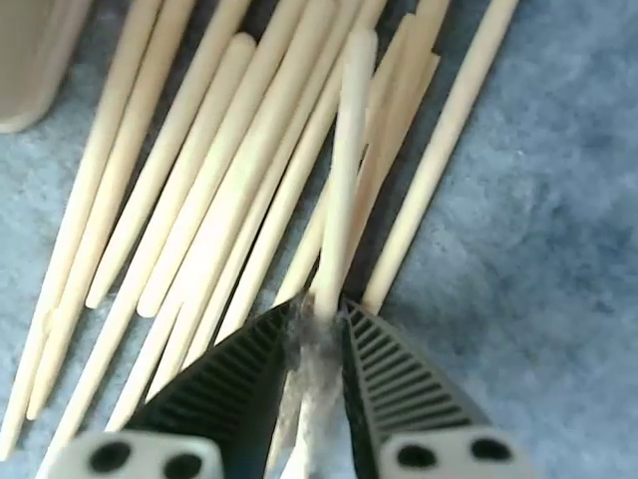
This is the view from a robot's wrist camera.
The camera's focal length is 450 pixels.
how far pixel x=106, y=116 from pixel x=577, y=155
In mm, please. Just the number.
105

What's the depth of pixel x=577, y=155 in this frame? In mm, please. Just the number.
101

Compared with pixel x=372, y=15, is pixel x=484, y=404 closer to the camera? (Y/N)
N

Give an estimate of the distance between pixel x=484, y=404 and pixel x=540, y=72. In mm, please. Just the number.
91

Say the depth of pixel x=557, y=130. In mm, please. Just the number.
99

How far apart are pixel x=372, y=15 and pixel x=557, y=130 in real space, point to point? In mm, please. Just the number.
47

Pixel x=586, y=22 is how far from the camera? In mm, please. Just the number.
90

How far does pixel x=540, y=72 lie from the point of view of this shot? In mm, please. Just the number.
94

